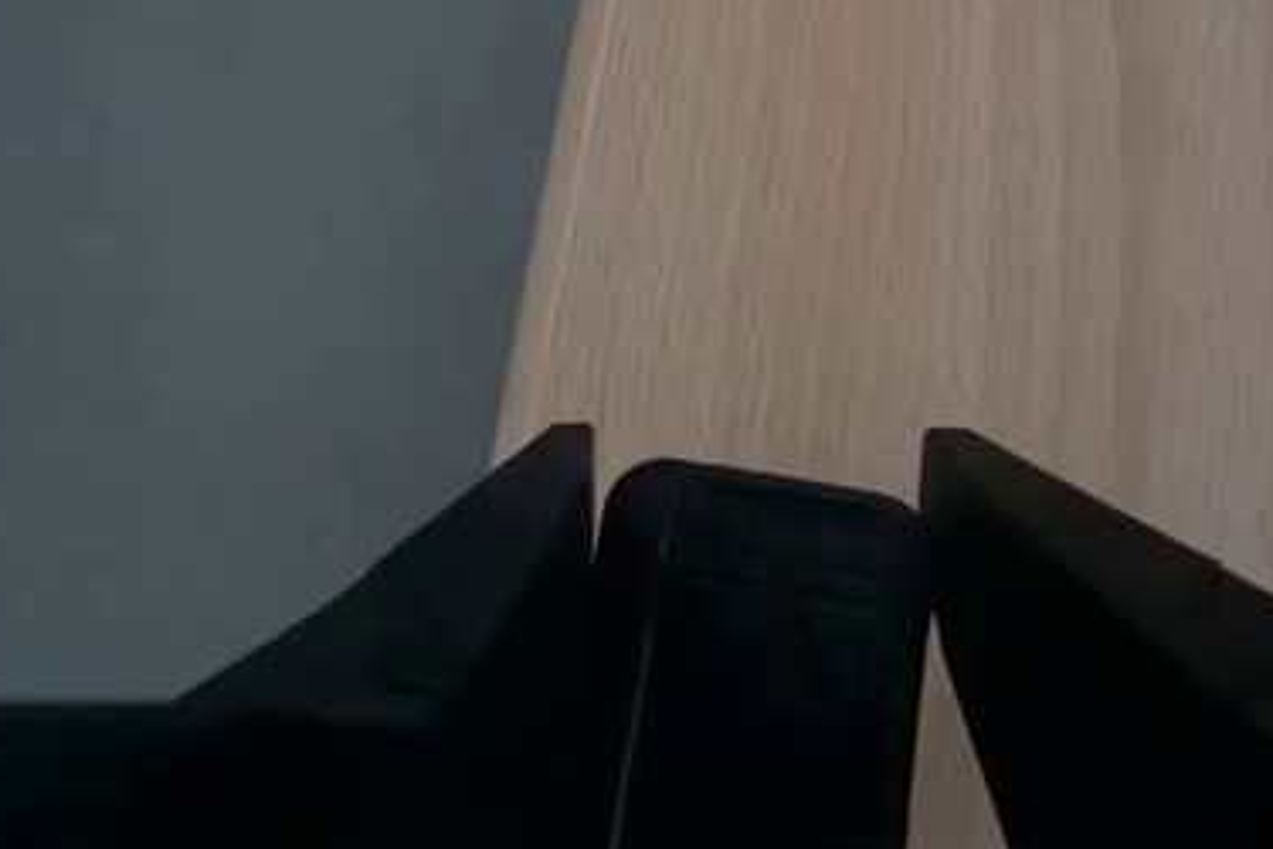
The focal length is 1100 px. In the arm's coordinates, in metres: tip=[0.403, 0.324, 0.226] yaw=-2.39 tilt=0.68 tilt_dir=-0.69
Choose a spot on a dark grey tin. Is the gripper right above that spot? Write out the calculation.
Dark grey tin: at (758, 657)
Where the gripper would land: (767, 479)
Gap right in the picture: about -0.001 m
Gap up in the picture: about -0.017 m
Picture right, in the arm's axes = (cos(yaw), sin(yaw)) = (cos(-2.39), sin(-2.39)) = (-0.731, -0.683)
Picture up, in the arm's axes = (-sin(yaw), cos(yaw)) = (0.683, -0.731)
Move = gap right * picture right + gap up * picture up = -0.001 * (-0.731, -0.683) + (-0.017) * (0.683, -0.731) = (-0.011, 0.013) m
New position = tip + move = (0.403, 0.324) + (-0.011, 0.013) = (0.392, 0.337) m
Distance to move = sqrt((-0.011)^2 + 0.013^2) = 0.017 m
Lined up (within 0.02 m)? 0.017 < 0.02, so yes
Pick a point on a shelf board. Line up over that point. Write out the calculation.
Shelf board: at (1101, 147)
Where the gripper would land: (767, 479)
Gap right in the picture: about 0.055 m
Gap up in the picture: about 0.062 m
Picture right, in the arm's axes = (cos(yaw), sin(yaw)) = (cos(-2.39), sin(-2.39)) = (-0.731, -0.683)
Picture up, in the arm's axes = (-sin(yaw), cos(yaw)) = (0.683, -0.731)
Move = gap right * picture right + gap up * picture up = 0.055 * (-0.731, -0.683) + 0.062 * (0.683, -0.731) = (0.002, -0.083) m
New position = tip + move = (0.403, 0.324) + (0.002, -0.083) = (0.405, 0.241) m
Distance to move = sqrt(0.002^2 + (-0.083)^2) = 0.083 m
Lined up to begin with (within 0.02 m)? 0.083 >= 0.02, so no
